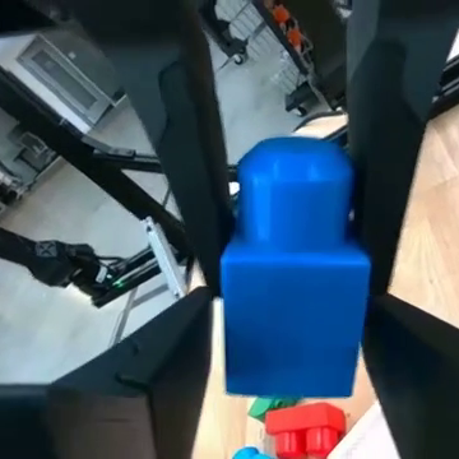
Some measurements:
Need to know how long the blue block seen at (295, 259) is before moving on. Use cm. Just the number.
6.1
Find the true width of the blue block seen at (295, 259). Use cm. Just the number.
3.0
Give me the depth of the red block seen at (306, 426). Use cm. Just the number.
34.0
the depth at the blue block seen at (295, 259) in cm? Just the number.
8.5
